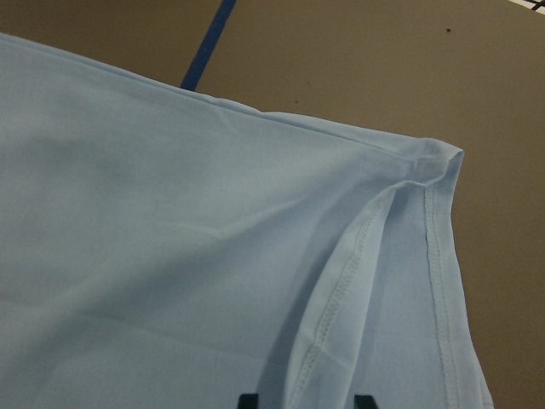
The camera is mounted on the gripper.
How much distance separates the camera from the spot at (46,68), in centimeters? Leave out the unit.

24.9

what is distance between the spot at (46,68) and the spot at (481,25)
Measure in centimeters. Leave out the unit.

36.6

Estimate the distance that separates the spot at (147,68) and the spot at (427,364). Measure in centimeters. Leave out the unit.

25.1

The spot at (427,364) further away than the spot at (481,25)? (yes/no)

no

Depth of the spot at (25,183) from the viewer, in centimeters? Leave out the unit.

21.4

